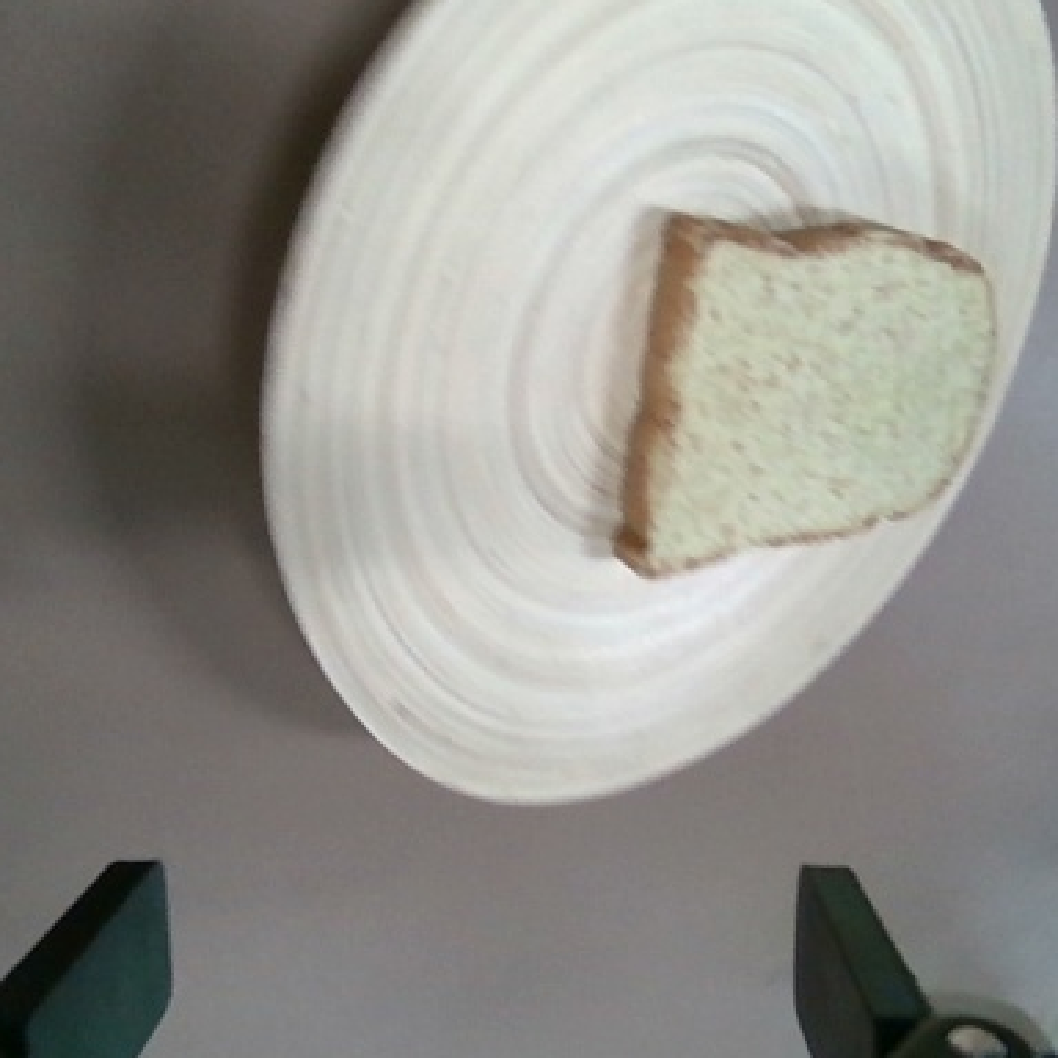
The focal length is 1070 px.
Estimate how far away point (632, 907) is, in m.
0.52
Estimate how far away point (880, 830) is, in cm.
65.9
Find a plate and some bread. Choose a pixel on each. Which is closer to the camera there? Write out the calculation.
Plate: at (764, 37), depth ≈ 30.7 cm
Bread: at (819, 359), depth ≈ 36.1 cm
Compare the depths: 30.7 < 36.1
Closer to the camera: plate
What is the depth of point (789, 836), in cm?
59.0
